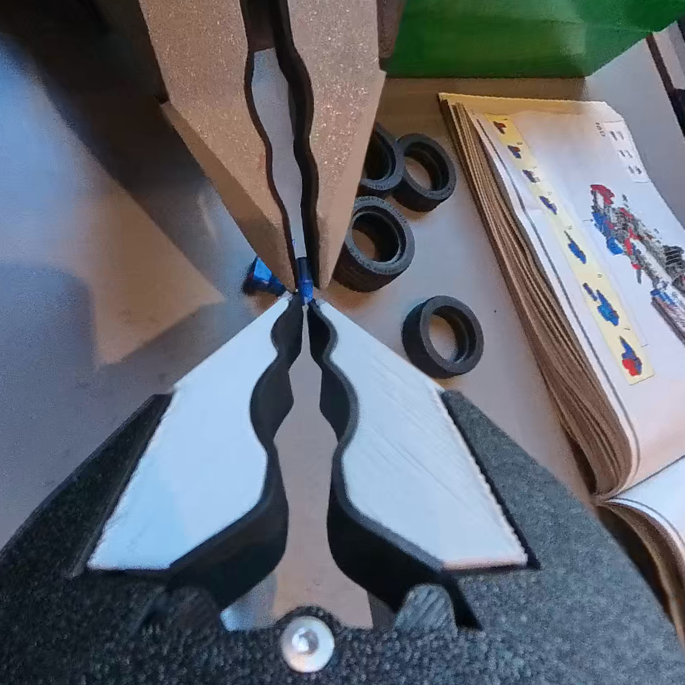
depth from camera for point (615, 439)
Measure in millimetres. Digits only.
255
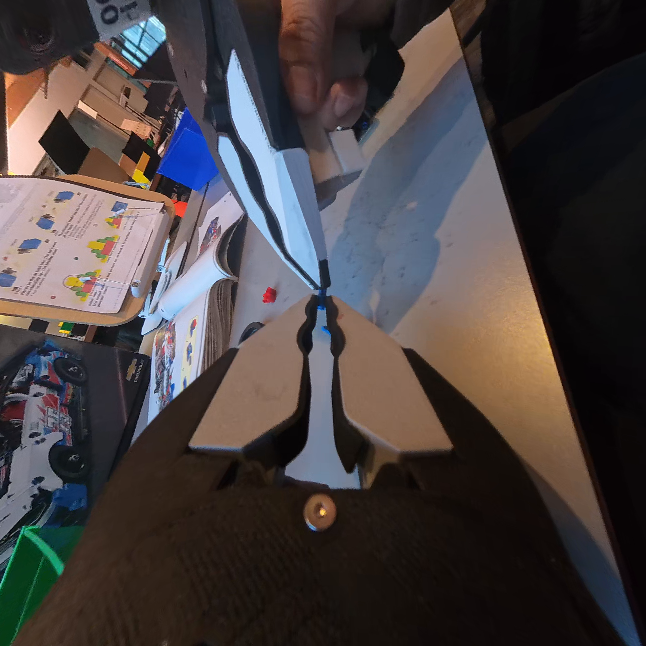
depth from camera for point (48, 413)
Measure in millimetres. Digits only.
448
